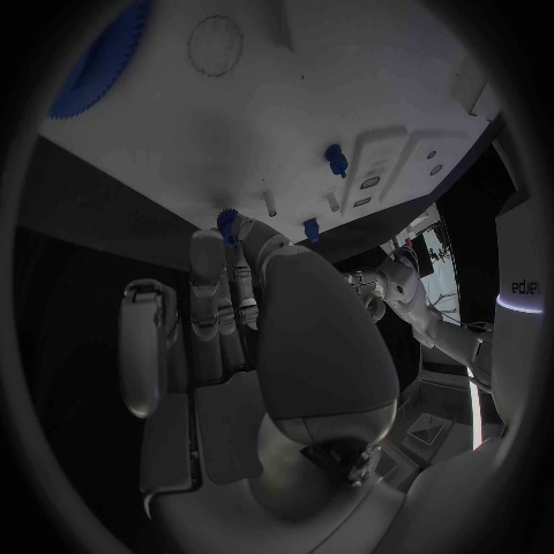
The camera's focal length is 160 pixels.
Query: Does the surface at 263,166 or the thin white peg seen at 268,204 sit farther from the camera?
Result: The thin white peg seen at 268,204.
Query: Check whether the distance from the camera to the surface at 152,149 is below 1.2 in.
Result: No.
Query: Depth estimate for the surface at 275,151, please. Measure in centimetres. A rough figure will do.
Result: 10 cm.
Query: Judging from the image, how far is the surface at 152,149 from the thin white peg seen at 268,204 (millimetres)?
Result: 100 mm.
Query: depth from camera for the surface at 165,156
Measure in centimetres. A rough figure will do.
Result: 7 cm.
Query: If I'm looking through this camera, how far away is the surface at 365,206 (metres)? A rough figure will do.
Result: 0.20 m.
